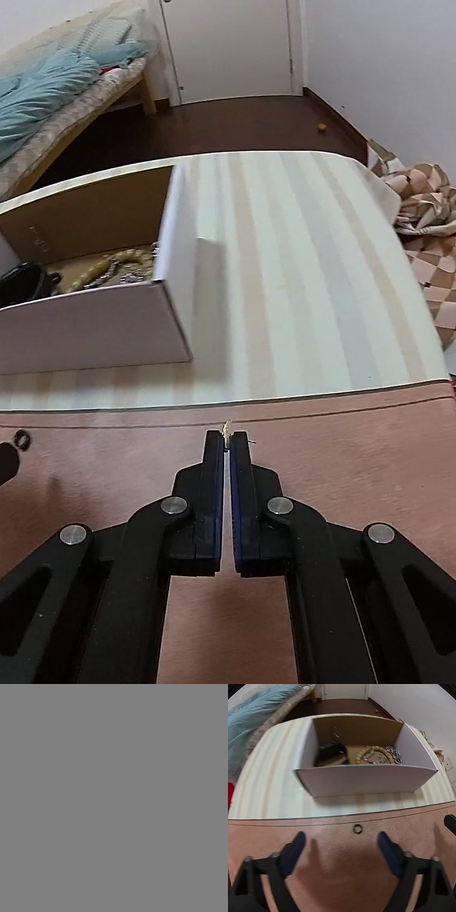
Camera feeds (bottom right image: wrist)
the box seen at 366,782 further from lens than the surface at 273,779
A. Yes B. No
B
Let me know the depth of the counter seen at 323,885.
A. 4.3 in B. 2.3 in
A
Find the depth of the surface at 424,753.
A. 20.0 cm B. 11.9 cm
B
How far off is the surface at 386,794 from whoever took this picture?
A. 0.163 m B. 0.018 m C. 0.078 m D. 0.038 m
A
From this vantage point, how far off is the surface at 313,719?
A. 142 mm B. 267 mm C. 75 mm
A
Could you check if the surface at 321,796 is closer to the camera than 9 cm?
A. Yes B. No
B
